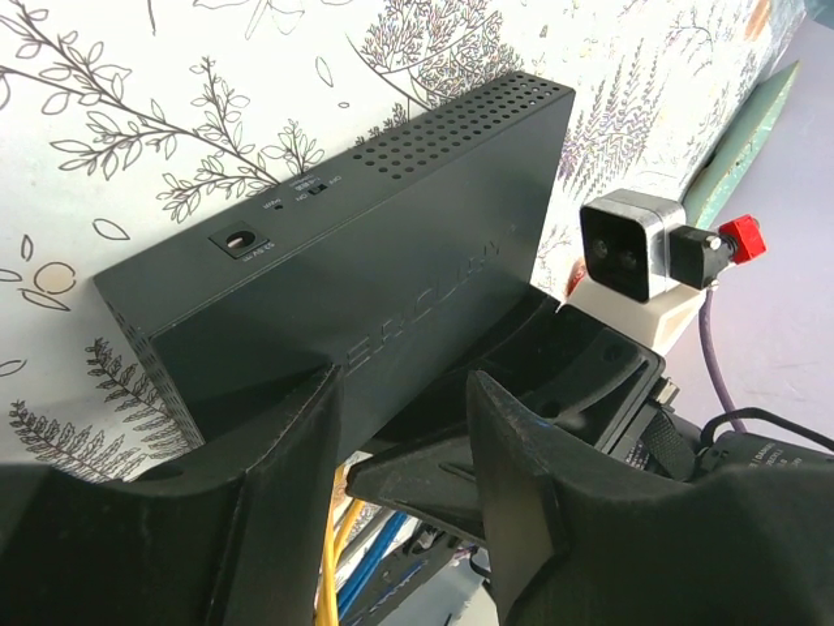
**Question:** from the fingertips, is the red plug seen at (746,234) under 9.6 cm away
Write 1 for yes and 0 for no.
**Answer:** 0

